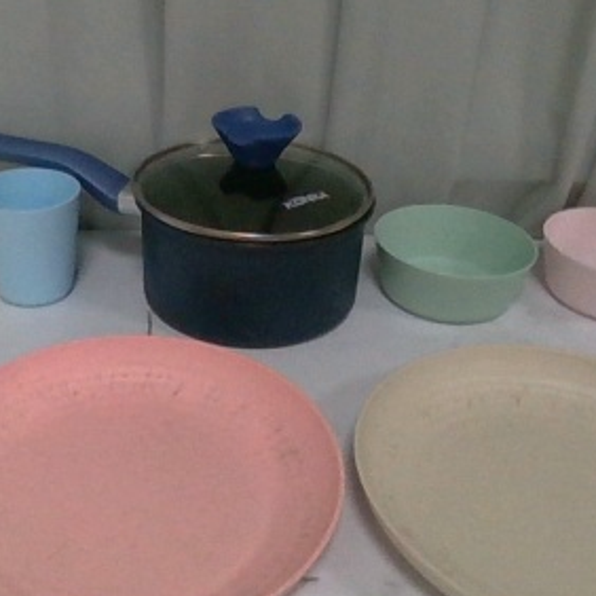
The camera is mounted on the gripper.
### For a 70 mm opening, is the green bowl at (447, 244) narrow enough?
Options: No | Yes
No

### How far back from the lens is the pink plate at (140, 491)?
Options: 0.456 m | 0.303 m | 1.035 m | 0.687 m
0.456 m

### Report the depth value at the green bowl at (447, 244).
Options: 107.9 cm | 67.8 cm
67.8 cm

